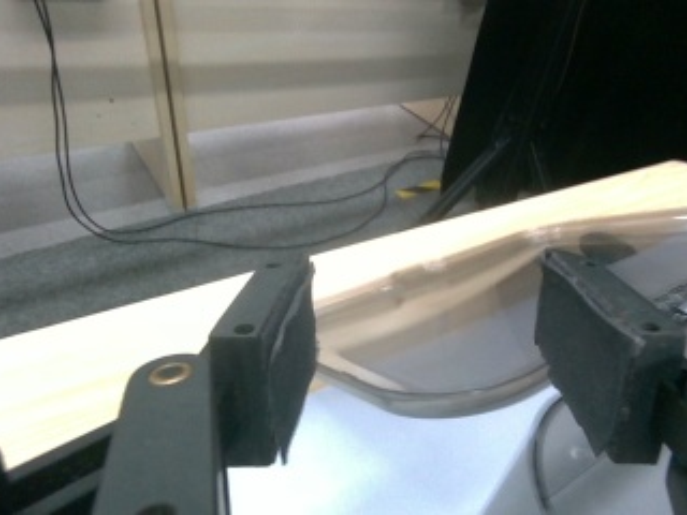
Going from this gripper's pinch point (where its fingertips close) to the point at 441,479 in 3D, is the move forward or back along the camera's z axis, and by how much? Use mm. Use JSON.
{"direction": "forward", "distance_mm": 58}

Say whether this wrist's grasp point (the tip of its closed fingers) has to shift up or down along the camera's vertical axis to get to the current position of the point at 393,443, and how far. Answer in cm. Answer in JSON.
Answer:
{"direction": "down", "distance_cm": 6.6}

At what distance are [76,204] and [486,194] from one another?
1.18 meters

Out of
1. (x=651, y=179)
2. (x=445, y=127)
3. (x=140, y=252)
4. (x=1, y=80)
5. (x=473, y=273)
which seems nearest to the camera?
(x=473, y=273)

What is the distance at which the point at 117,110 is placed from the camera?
1.13m

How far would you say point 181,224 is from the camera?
1369 mm

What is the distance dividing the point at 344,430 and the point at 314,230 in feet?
4.09

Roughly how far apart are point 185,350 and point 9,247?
49.52 inches

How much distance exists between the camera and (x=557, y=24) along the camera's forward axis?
110.2 centimetres

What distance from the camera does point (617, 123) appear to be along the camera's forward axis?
1154 mm

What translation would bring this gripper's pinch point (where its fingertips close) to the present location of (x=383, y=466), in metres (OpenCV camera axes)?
(-0.004, 0.071, 0.060)

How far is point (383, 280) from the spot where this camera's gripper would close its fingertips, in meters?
0.17

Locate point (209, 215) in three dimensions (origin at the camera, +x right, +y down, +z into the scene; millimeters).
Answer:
(-396, -125, 1418)

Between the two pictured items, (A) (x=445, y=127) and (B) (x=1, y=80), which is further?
(A) (x=445, y=127)

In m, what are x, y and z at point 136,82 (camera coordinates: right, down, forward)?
(-0.479, -0.408, 1.115)

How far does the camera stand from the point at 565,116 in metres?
1.26

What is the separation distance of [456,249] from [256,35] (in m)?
1.08

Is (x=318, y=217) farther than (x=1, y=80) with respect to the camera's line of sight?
Yes

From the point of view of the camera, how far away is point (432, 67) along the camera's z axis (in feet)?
5.01

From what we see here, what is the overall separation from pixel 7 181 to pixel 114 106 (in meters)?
0.55

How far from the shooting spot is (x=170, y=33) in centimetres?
109.5

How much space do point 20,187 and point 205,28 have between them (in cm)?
74.7

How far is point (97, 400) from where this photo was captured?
20.9 centimetres

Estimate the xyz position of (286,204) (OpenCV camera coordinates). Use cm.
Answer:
(-17.8, -16.8, 150.2)

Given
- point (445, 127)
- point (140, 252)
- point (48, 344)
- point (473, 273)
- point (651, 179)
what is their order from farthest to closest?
point (445, 127)
point (140, 252)
point (651, 179)
point (473, 273)
point (48, 344)

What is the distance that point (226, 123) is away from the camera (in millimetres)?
1312
